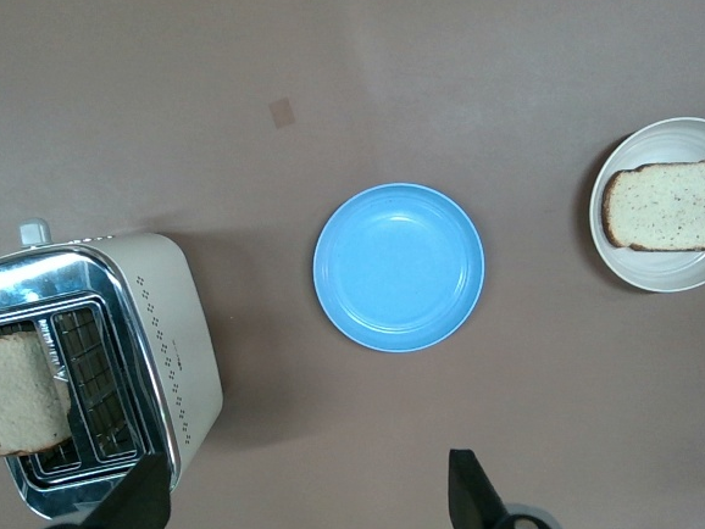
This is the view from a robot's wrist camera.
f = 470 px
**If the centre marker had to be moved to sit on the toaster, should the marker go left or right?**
left

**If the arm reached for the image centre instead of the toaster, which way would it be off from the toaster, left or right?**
right

